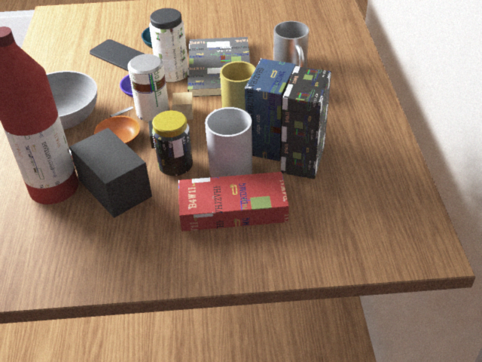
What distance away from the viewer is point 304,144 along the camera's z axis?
1.019 metres

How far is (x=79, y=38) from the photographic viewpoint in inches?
56.49

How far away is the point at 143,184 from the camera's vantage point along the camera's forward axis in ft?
3.334

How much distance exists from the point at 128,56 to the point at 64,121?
290 mm

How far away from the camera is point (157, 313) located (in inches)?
77.15

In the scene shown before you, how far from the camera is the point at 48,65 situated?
53.24 inches

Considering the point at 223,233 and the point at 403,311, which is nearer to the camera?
the point at 223,233

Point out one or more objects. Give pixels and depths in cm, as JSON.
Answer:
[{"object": "jar", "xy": [169, 42], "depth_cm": 121.8}]

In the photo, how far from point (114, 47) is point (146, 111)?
0.968ft

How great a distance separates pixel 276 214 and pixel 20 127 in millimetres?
424

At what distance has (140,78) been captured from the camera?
1118mm

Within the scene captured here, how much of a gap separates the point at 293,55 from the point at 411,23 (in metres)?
0.266

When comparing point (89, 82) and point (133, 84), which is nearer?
point (133, 84)

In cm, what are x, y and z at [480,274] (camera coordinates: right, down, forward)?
(40.8, 16.0, 102.6)

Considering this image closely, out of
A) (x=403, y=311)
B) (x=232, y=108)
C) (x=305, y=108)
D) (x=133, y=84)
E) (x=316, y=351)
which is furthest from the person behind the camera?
(x=316, y=351)

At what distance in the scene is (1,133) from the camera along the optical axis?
1.184 m

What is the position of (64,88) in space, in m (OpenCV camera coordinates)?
(-0.365, -0.191, 1.240)

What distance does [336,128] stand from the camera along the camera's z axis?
1.168m
